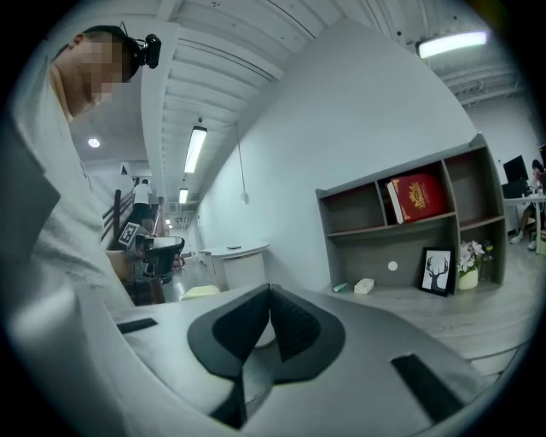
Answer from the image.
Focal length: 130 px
Compute the depth of point (332, 249) in camera coordinates. Report lengths in cm.
About 67.7 centimetres.
Camera-to-point (369, 114) range (cm)?
About 50.8 centimetres.
Could you work out the distance between point (355, 208) and point (332, 249) (cm)?
About 26.4 centimetres.
